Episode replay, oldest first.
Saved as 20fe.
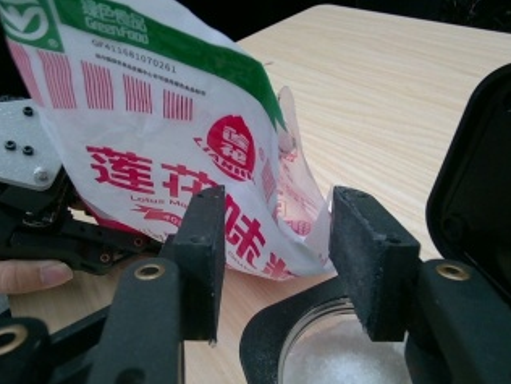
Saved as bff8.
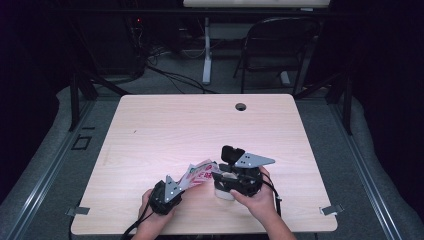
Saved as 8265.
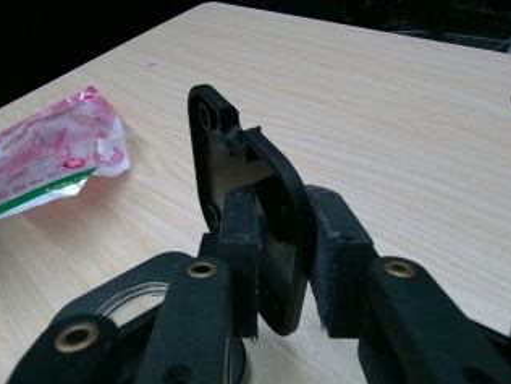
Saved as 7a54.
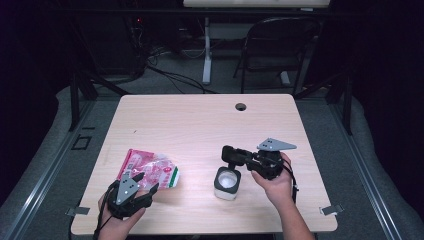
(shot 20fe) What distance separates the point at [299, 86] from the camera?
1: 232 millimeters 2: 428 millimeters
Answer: 2
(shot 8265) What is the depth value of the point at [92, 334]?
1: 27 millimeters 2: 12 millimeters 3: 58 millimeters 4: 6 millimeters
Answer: 3
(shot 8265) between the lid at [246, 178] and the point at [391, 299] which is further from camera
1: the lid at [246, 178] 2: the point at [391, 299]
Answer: 1
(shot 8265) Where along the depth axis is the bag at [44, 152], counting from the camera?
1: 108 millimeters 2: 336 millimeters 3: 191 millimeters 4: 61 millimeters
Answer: 2
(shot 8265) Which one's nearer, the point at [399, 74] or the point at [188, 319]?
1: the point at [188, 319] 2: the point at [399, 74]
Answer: 1
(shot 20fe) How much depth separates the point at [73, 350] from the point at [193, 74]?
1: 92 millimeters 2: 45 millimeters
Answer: 2
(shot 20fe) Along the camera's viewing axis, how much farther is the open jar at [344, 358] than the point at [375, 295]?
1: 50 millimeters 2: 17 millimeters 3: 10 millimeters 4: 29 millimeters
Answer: 1
